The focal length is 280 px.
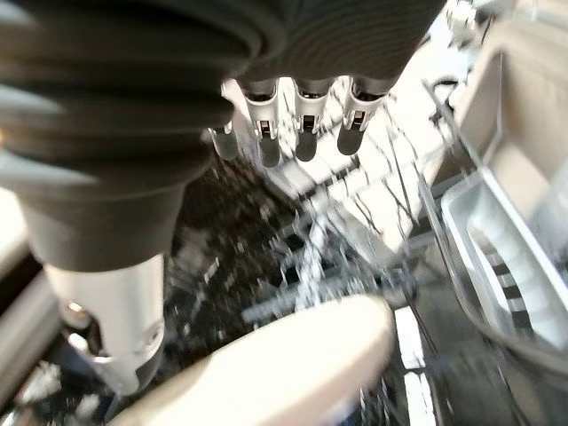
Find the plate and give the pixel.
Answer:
[284, 366]

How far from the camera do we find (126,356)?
0.348 feet

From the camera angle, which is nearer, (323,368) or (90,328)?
(90,328)

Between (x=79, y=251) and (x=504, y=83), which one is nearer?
(x=79, y=251)

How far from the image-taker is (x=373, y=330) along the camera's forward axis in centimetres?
16.0

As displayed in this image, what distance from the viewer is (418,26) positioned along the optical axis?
63 millimetres

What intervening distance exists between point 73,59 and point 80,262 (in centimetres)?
4.7

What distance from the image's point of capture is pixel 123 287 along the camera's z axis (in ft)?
0.27

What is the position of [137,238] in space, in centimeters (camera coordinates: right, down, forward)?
(-3.2, 0.3, 6.8)

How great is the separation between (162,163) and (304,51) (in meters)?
0.04

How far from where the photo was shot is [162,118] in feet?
0.17

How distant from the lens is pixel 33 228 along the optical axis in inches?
2.44

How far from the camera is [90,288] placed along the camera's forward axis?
0.08m

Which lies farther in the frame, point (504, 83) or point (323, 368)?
point (504, 83)

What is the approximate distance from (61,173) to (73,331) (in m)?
0.07

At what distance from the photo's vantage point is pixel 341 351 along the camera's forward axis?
0.500 feet

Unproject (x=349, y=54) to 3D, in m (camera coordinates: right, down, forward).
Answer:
(0.019, -0.042, 0.069)

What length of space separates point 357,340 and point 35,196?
15.5 cm
